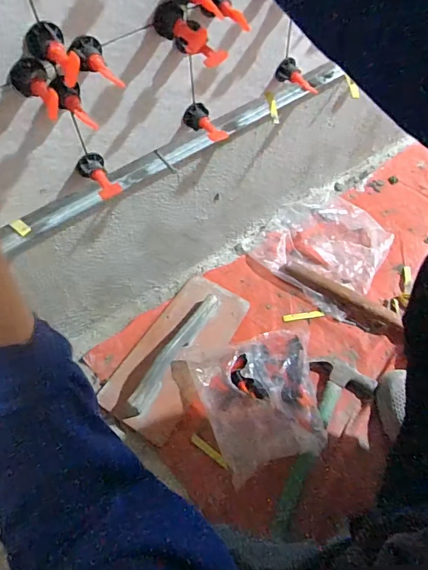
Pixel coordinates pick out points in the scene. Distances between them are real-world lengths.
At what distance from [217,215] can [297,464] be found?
1.466 ft

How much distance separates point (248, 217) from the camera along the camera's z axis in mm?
894

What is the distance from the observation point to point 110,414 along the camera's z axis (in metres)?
0.76

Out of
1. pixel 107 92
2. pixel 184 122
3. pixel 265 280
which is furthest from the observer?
pixel 265 280

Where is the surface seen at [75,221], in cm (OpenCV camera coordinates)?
(-19.1, -8.8, 59.6)

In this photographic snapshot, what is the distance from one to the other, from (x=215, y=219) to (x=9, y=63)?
478 mm

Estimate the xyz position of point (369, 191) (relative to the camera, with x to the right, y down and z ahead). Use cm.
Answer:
(36.3, -21.8, 101.2)

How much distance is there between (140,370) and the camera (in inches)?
31.62

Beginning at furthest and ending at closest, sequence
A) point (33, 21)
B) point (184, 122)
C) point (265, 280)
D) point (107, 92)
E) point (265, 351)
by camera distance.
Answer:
point (265, 280), point (265, 351), point (184, 122), point (107, 92), point (33, 21)

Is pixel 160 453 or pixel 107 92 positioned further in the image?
pixel 160 453

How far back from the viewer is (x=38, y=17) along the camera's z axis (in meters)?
0.37

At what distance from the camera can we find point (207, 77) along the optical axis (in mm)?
521

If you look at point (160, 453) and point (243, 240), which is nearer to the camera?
point (160, 453)

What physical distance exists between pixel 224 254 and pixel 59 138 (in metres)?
0.50

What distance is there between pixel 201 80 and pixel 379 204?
2.060 ft

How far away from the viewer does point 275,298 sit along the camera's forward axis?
87.2 cm

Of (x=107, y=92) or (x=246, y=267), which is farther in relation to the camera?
(x=246, y=267)

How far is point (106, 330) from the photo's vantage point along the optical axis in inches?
33.00

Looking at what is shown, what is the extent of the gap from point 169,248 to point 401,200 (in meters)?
0.55

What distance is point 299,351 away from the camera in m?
0.77

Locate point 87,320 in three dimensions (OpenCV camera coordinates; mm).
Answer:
(-238, 67, 815)

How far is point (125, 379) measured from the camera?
78.9 cm

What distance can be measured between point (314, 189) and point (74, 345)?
600 millimetres
